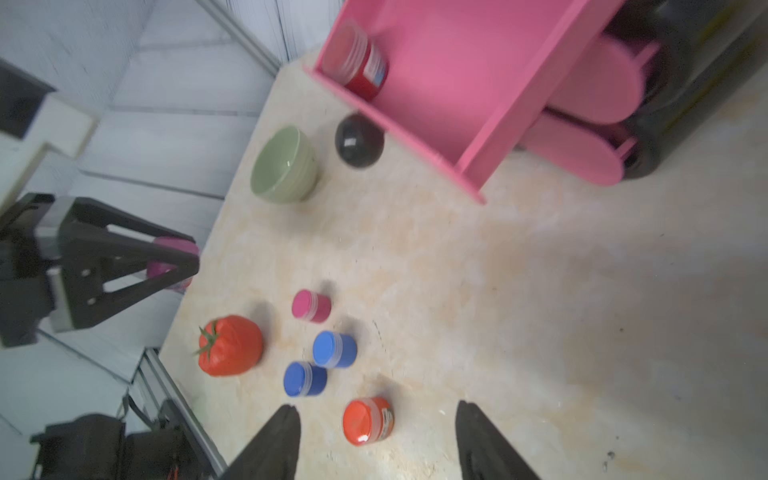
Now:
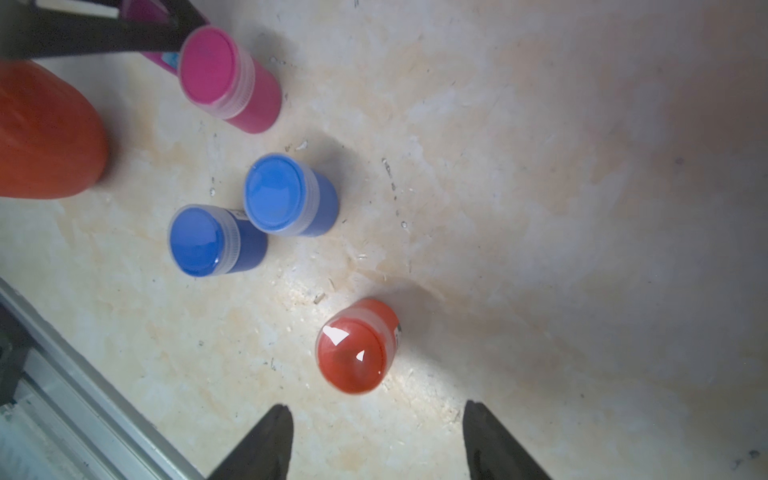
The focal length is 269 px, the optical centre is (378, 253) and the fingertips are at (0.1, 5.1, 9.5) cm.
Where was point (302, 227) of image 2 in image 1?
[336, 361]
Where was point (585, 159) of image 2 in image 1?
[455, 298]
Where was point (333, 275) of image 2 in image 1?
[357, 388]
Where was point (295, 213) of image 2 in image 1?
[331, 354]
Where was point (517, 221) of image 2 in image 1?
[434, 335]
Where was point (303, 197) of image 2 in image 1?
[334, 346]
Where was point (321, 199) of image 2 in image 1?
[344, 345]
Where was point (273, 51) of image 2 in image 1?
[327, 286]
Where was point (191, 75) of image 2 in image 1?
[295, 307]
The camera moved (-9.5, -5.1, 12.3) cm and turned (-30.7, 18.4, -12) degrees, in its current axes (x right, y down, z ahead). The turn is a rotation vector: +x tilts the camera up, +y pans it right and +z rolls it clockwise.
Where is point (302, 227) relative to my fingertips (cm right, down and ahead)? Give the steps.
Match in image 1: (336, 361)
Lens distortion: small
Without the rotation = (336, 361) rotated by (30.7, -18.4, 12) degrees = (235, 193)
Shift in x = 235 − 302 = -67 px
Pixels from centre = 235 − 378 = -143 px
Depth = (focal length × move right − pixels from centre × move ahead) ÷ shift = (269 × (-9.5) − (-143) × 12.3) ÷ (-67) = (-2555.5 − (-1758.9)) ÷ (-67) = -796.6 ÷ (-67) = 11.9 cm
Right of the camera ≈ -3.4 cm
Down from the camera ≈ -1.0 cm
From the fingertips = (right, down, depth) − fingertips = (-3.4, -1.0, 11.9) − (0.1, 5.1, 9.5) = (-3.5, -6.1, 2.4) cm
If I closed now, would that point be between the fingertips? no
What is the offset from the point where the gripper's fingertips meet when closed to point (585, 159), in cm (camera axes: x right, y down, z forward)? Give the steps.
Match in image 1: (455, 298)
Lens distortion: small
Without the rotation = (455, 298) rotated by (30.7, -18.4, 12) degrees = (371, 156)
Shift in x = 371 − 585 = -214 px
Pixels from centre = 371 − 378 = -7 px
Depth = (focal length × move right − pixels from centre × move ahead) ÷ shift = (269 × (-9.5) − (-7) × 12.3) ÷ (-214) = (-2555.5 − (-86.1)) ÷ (-214) = -2469.4 ÷ (-214) = 11.5 cm
Right of the camera ≈ 8.8 cm
Down from the camera ≈ -3.8 cm
From the fingertips = (right, down, depth) − fingertips = (8.8, -3.8, 11.5) − (0.1, 5.1, 9.5) = (8.7, -8.9, 2.0) cm
If I closed now, would that point be between the fingertips? no
